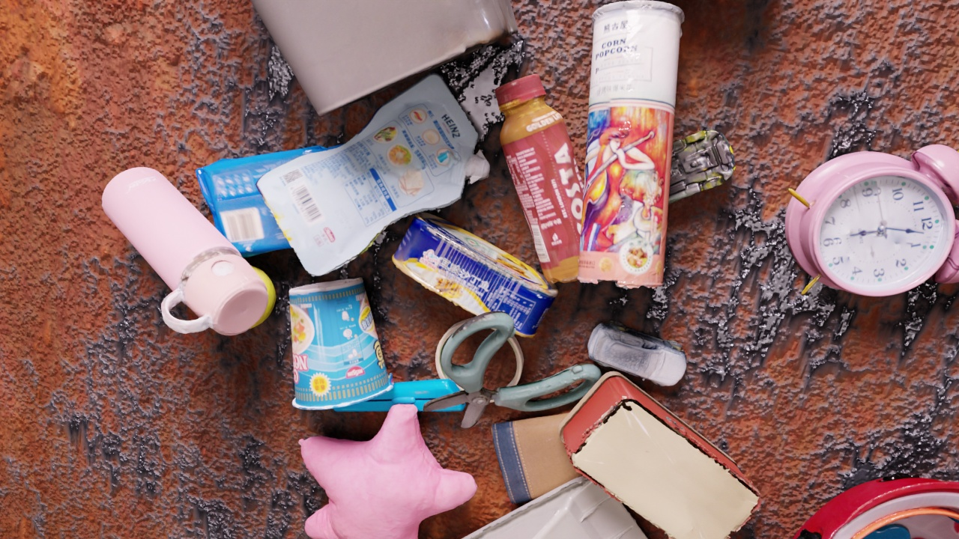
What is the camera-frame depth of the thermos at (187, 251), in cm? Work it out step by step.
Opposite edges: (106, 185), (251, 328)
Real size parallel to the image plane ≈ 18.4 cm
Size in pixels = √((251 - 106)² + (328 - 185)²) = 204 px
Focal length ≈ 690 px
Depth = focal length × real size / size in pixels = 690 × 18.4 / 204 = 62.2 cm
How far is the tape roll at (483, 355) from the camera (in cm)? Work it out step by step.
Opposite edges: (435, 354), (522, 354)
Real size parallel to the image plane ≈ 8.6 cm
Size in pixels = 522 - 435 = 87 px
Depth = focal length × real size / size in pixels = 690 × 8.6 / 87 = 68.2 cm
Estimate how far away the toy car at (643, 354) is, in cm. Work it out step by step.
Opposite edges: (589, 338), (685, 370)
Real size parallel to the image plane ≈ 9.3 cm
Size in pixels = √((685 - 589)² + (370 - 338)²) = 101 px
Depth = focal length × real size / size in pixels = 690 × 9.3 / 101 = 63.5 cm
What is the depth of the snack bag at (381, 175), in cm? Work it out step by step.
Opposite edges: (283, 234), (471, 120)
Real size parallel to the image plane ≈ 19.0 cm
Size in pixels = √((471 - 283)² + (234 - 120)²) = 220 px
Depth = focal length × real size / size in pixels = 690 × 19.0 / 220 = 59.6 cm
